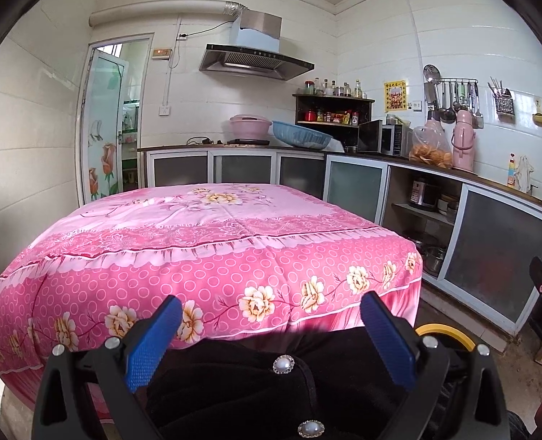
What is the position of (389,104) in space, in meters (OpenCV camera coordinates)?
(1.093, -1.091, 1.645)

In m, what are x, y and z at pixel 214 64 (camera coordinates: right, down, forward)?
(-0.508, -1.432, 1.620)

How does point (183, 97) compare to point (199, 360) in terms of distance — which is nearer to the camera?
point (199, 360)

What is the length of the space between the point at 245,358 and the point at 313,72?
266.0cm

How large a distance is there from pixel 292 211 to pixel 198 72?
6.120 ft

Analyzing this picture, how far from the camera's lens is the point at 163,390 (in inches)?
5.47

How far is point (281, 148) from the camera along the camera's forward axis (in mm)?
1600

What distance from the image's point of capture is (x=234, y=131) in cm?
177.1

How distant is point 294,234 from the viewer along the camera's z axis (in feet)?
1.356

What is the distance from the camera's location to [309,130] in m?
1.571

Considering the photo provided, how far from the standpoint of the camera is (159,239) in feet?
1.131

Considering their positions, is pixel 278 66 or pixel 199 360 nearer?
pixel 199 360

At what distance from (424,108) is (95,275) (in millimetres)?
2098

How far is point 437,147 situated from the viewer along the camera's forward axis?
91.9 cm

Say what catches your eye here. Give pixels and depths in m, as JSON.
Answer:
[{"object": "range hood", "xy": [256, 61], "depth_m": 1.561}, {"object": "table", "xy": [206, 219], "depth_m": 0.468}]

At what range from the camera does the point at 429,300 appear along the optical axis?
97.1 cm

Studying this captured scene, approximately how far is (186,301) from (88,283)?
0.451ft

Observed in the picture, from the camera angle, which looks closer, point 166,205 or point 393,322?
point 393,322
